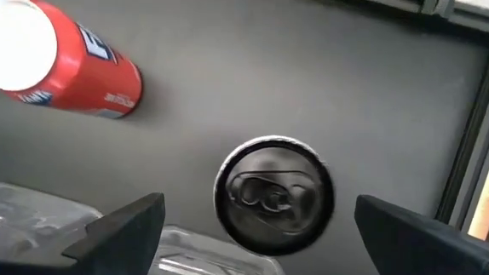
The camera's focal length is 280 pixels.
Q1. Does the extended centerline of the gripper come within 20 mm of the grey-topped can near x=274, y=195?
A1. Yep.

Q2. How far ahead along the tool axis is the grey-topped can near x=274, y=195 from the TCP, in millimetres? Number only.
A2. 13

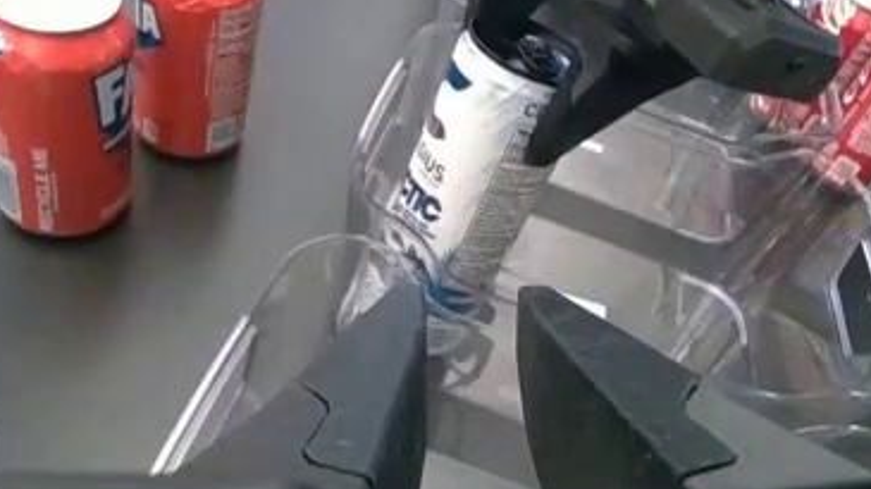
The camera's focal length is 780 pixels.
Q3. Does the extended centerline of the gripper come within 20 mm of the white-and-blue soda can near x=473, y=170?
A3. Nope.

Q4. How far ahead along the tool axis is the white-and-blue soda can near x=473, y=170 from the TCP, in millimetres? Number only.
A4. 191

